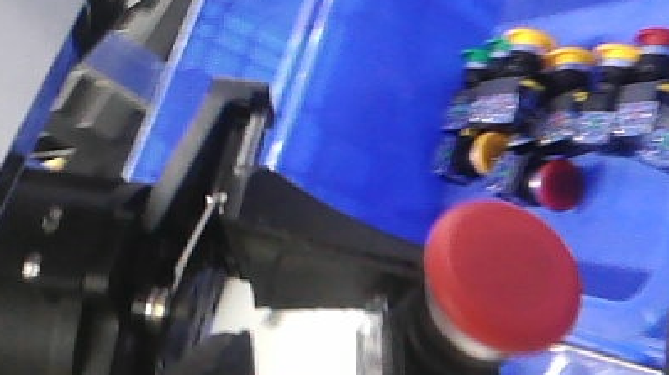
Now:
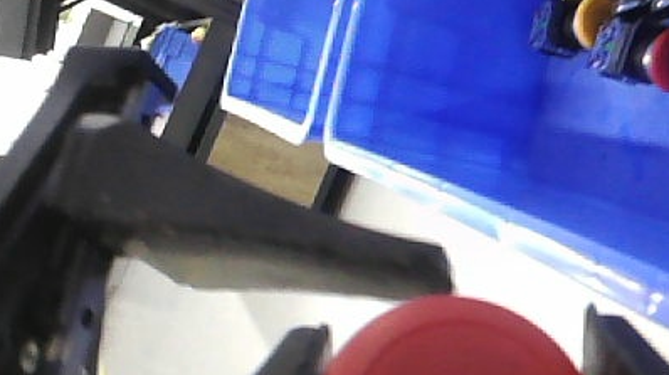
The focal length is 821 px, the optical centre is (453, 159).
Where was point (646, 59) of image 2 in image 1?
[535, 184]
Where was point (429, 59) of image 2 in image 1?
[345, 175]
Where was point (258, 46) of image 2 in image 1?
[157, 164]
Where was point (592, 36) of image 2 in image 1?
[489, 165]
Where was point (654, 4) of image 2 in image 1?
[541, 141]
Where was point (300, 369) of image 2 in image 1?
on the gripper
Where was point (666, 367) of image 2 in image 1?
on the gripper
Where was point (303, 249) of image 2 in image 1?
moved
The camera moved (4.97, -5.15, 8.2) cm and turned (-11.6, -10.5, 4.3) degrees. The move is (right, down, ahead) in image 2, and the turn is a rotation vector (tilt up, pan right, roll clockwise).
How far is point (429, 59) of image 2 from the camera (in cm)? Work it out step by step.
In image 1: (345, 175)
Lens distortion: small
With the camera's turn undone = (345, 175) rotated by (11.6, 10.5, -4.3) degrees = (491, 10)
Shift in x = 491 - 429 = 62 px
Pixels from centre = 491 - 453 = 38 px
Depth = (focal length × move right - pixels from centre × move ahead) / shift = (821 × 4.97 - 38 × 8.2) / 62 = (4080.37 - 311.6) / 62 = 3768.77 / 62 = 60.8 cm
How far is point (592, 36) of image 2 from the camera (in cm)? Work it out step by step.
In image 1: (489, 165)
Lens distortion: small
With the camera's turn undone = (489, 165) rotated by (11.6, 10.5, -4.3) degrees = (639, -14)
Shift in y = -14 - 36 = -50 px
Pixels from centre = -14 - 159 = -173 px
Depth = (focal length × move down - pixels from centre × move ahead) / shift = (821 × (-5.15) - (-173) × 8.2) / (-50) = (-4228.15 - (-1418.6)) / (-50) = -2809.55 / (-50) = 56.2 cm
